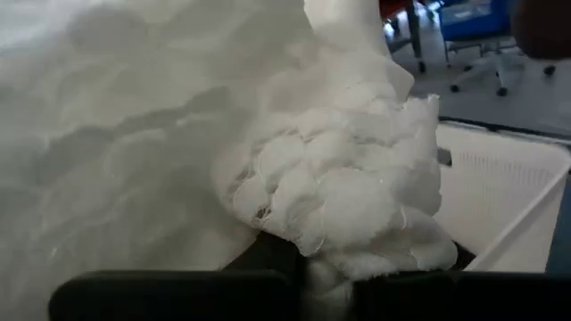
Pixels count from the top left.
* **the white garment located at (337, 176) z distance from camera:** 0.07 meters.
* **depth reading for the spot at pixel (532, 168):** 0.25 meters.
* **the spot at pixel (311, 301)-the spot at pixel (542, 187) closer to camera:** The spot at pixel (311, 301).
* **the spot at pixel (262, 165) range from camera:** 0.08 meters.
